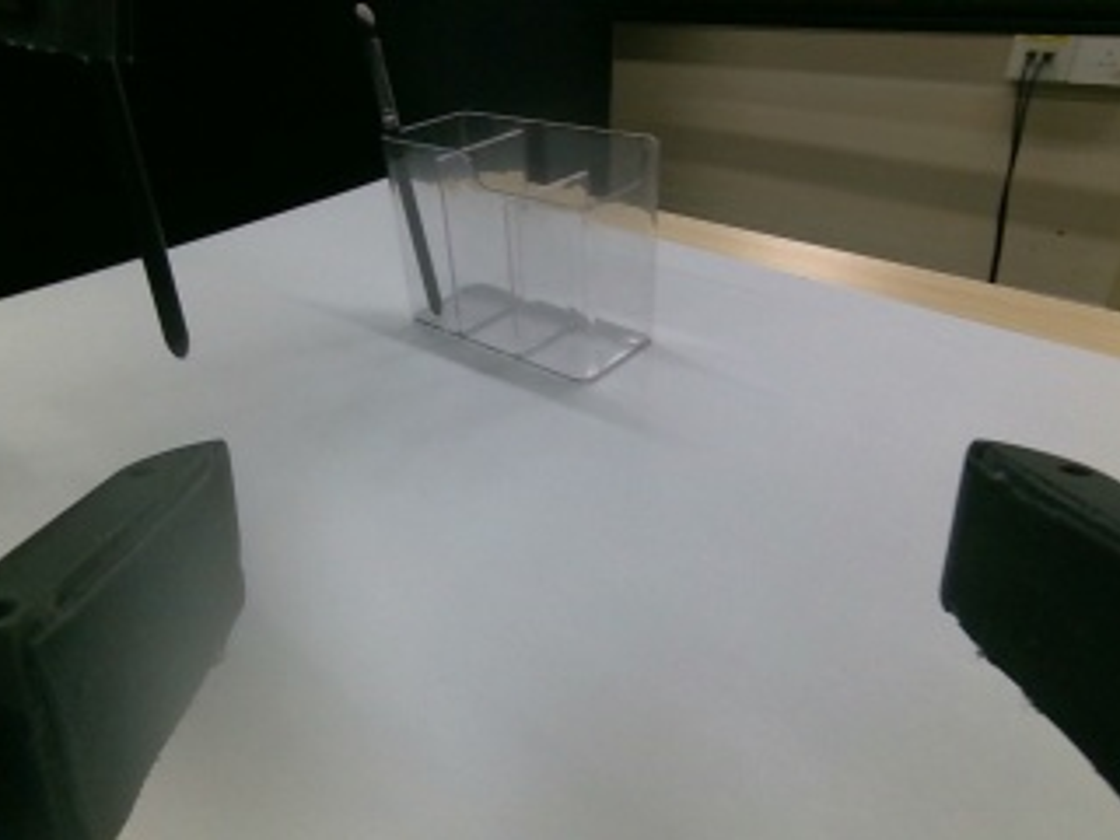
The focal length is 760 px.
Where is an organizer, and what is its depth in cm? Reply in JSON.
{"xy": [537, 225], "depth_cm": 32.6}
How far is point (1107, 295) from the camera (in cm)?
125.6
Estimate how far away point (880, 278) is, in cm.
47.8
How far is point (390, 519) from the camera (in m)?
0.285
